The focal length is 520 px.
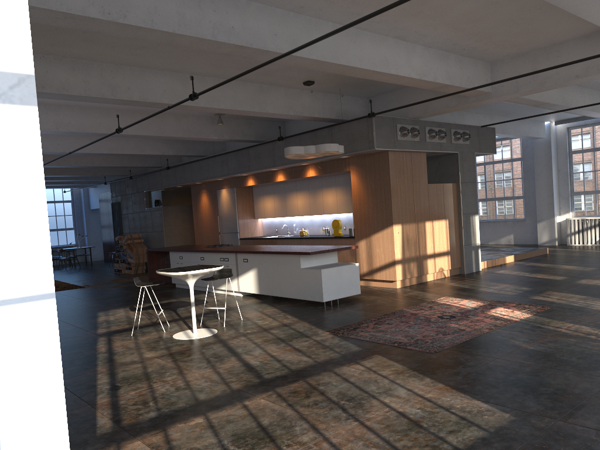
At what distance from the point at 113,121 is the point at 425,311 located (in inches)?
283

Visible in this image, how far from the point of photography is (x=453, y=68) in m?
8.22

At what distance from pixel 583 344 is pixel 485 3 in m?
4.10

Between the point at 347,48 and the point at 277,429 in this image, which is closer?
the point at 277,429

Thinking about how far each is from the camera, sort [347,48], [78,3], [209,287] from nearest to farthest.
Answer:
[78,3] → [347,48] → [209,287]

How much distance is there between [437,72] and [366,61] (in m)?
1.58

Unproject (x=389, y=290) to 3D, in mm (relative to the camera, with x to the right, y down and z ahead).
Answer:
(1321, 1050, 10094)

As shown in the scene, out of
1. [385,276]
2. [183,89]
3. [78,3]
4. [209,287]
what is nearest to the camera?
[78,3]

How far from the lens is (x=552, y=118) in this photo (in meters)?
15.9

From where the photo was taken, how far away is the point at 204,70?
8.20 meters

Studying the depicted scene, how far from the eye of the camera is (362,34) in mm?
6857

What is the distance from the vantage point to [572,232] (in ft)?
53.7

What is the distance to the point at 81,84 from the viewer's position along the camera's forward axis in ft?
23.8

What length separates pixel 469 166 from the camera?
11.8 meters

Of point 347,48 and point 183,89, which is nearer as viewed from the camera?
point 347,48

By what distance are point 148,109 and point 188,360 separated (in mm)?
6519

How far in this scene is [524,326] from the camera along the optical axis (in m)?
6.55

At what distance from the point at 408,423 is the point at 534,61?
676 cm

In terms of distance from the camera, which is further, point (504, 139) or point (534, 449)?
point (504, 139)

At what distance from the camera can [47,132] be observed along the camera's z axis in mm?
9809

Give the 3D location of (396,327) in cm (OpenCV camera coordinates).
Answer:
(99, 122, 691)

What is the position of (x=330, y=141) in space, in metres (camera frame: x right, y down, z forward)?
(0.16, -1.93, 10.57)

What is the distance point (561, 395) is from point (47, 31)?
667 cm
